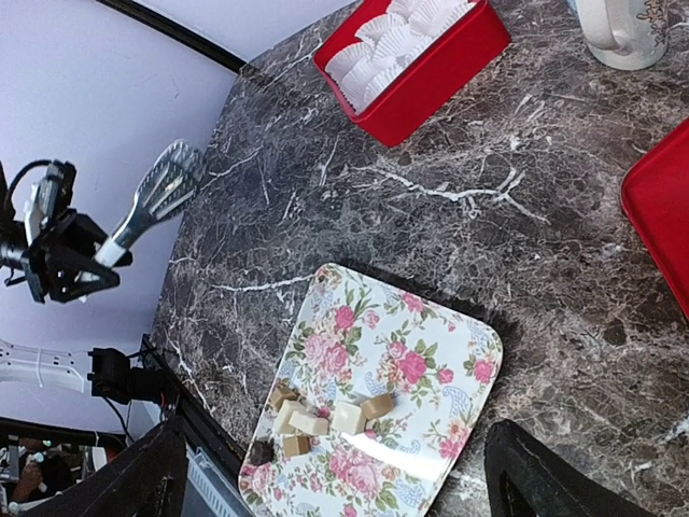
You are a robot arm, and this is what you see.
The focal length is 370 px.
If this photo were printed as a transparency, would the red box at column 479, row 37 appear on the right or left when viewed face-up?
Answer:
Right.
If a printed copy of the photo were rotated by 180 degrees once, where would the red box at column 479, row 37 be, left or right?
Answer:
Left.
